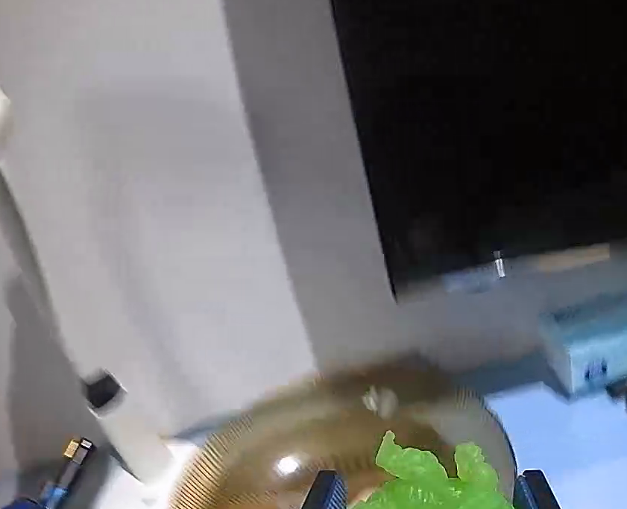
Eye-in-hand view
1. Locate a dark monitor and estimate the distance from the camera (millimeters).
(607, 61), 253 mm
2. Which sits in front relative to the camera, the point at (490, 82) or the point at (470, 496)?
the point at (470, 496)
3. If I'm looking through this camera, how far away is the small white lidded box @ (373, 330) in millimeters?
I can't answer that: there isn't a small white lidded box in the photo.
